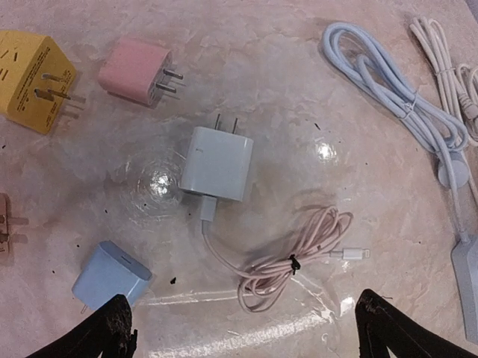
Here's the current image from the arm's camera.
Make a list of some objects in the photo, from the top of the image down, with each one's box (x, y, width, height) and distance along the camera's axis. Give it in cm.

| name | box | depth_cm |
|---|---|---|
| white cable | [409, 17, 69, 188] | 22.5 |
| white cable | [323, 22, 146, 220] | 22.9 |
| yellow power adapter | [0, 31, 76, 103] | 13.1 |
| pink charger | [98, 37, 85, 69] | 16.3 |
| white charger | [179, 116, 191, 197] | 16.7 |
| white cable | [201, 200, 169, 113] | 18.6 |
| light blue charger | [72, 241, 80, 69] | 14.7 |

